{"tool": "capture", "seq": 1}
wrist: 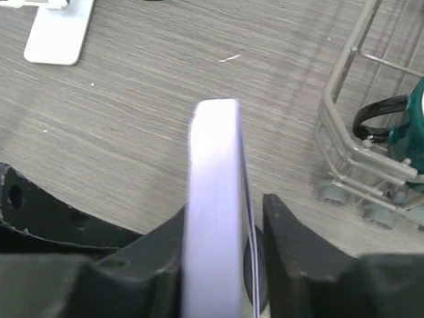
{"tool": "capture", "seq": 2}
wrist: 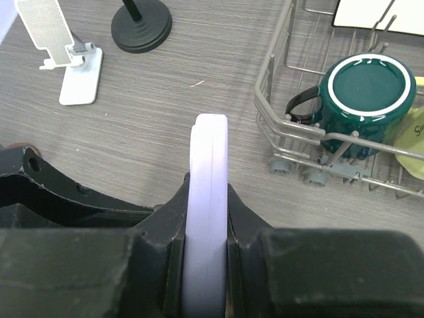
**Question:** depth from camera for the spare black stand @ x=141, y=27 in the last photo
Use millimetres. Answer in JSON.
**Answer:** {"estimate_mm": 443}

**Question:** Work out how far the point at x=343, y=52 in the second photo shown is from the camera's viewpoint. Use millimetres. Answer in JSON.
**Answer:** {"estimate_mm": 389}

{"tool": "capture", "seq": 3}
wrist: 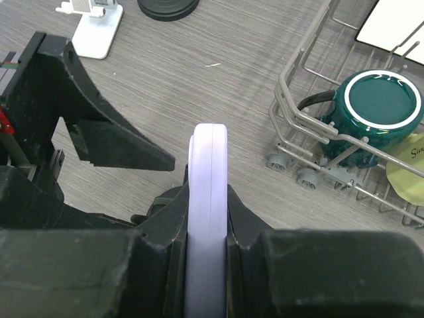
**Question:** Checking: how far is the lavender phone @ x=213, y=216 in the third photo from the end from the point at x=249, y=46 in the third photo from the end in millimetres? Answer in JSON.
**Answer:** {"estimate_mm": 350}

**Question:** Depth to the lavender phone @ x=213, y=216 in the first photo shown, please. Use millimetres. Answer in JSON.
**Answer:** {"estimate_mm": 81}

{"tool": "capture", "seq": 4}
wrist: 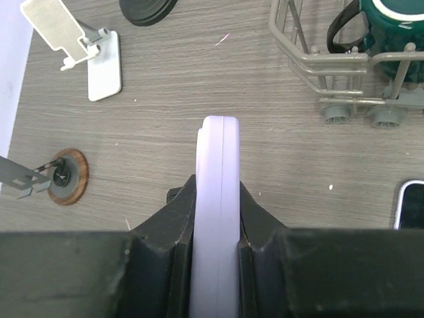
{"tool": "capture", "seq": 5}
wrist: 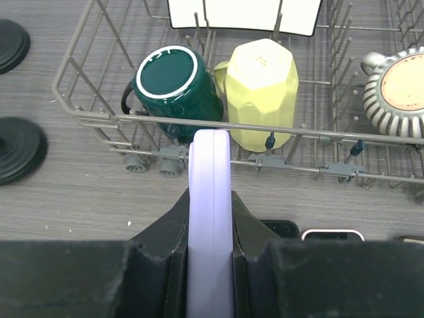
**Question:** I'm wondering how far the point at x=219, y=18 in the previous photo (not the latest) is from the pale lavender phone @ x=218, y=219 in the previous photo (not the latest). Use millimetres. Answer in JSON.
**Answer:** {"estimate_mm": 375}

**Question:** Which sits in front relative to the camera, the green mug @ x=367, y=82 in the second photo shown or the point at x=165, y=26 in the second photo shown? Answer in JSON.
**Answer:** {"estimate": "green mug @ x=367, y=82 in the second photo shown"}

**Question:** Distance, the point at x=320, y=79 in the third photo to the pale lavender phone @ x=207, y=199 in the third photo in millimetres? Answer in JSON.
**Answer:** {"estimate_mm": 379}

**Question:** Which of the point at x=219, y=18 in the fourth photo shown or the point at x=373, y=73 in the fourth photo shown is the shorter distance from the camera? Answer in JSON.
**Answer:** {"estimate": "point at x=373, y=73 in the fourth photo shown"}

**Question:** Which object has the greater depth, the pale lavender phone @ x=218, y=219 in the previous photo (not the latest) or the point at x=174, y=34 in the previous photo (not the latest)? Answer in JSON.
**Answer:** {"estimate": "point at x=174, y=34 in the previous photo (not the latest)"}

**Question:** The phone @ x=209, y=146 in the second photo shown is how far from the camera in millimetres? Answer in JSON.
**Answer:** {"estimate_mm": 100}

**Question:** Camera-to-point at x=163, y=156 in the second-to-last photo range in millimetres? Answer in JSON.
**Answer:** {"estimate_mm": 408}

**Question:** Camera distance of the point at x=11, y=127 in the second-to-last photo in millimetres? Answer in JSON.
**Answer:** {"estimate_mm": 564}

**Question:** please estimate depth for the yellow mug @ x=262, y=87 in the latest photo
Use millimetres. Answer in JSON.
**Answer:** {"estimate_mm": 256}

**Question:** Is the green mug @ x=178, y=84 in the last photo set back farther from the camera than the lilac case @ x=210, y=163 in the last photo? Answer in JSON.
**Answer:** {"estimate": true}

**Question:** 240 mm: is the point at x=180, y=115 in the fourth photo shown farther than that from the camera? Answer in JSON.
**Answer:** {"estimate": true}

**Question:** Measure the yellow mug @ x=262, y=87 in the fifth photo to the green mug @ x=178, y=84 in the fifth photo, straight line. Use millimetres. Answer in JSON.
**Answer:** {"estimate_mm": 88}

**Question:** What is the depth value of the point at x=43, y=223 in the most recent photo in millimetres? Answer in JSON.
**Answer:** {"estimate_mm": 382}

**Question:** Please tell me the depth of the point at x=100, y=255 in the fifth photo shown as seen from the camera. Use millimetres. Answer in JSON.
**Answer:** {"estimate_mm": 40}

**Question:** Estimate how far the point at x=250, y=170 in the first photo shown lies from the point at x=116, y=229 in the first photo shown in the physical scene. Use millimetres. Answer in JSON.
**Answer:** {"estimate_mm": 218}

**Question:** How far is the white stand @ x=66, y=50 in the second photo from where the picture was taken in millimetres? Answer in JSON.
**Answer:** {"estimate_mm": 391}

